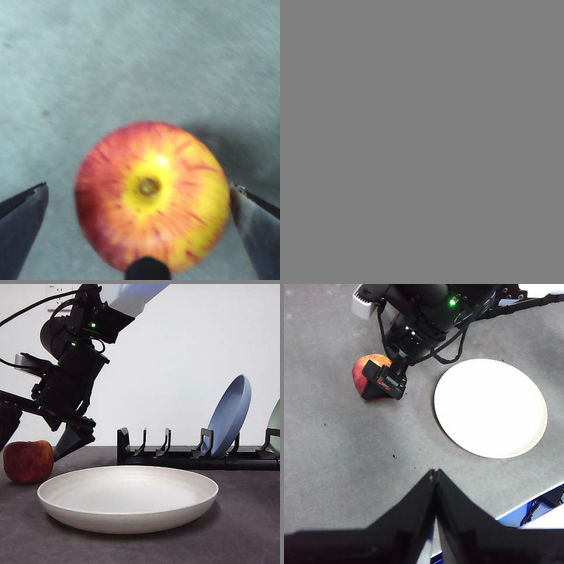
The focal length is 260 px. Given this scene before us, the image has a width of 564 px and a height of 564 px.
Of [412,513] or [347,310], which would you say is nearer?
[412,513]

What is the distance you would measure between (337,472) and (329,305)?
367 mm

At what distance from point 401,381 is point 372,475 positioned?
0.155 meters

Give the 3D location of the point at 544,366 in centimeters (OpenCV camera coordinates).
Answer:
(25.2, -12.1, 54.4)

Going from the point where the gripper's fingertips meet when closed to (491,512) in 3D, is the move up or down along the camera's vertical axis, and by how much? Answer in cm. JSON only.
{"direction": "down", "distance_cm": 10.8}

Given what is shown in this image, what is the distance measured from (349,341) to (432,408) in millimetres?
216

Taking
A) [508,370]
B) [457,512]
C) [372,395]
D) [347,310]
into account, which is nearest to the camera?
[457,512]

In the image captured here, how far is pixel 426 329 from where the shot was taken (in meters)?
0.347

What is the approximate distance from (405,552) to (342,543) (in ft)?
0.058

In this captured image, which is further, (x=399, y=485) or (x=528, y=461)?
(x=528, y=461)

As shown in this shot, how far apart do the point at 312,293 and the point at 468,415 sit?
0.430 m

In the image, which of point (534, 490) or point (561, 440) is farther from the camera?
point (561, 440)

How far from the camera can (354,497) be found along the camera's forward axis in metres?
0.395

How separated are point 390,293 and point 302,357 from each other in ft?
0.872

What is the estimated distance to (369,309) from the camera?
1.082 feet

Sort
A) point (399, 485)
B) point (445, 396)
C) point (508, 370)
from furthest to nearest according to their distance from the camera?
point (508, 370)
point (445, 396)
point (399, 485)

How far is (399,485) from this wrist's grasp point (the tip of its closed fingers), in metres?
0.287

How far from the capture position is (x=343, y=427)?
44.5cm

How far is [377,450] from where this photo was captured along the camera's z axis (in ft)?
1.415

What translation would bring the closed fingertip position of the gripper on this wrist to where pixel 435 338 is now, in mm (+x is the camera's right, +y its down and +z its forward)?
(11, -143, 227)

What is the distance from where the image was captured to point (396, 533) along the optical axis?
5.6 cm

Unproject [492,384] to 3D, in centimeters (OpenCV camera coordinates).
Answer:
(13.2, -7.6, 50.6)

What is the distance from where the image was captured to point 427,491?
10.4 cm

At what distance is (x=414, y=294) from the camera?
0.305 m

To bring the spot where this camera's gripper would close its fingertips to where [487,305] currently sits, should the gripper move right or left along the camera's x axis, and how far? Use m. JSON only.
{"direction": "right", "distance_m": 0.071}

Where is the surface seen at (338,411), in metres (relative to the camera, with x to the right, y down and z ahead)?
(-0.145, -0.021, 0.457)

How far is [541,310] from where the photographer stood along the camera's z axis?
2.043 ft
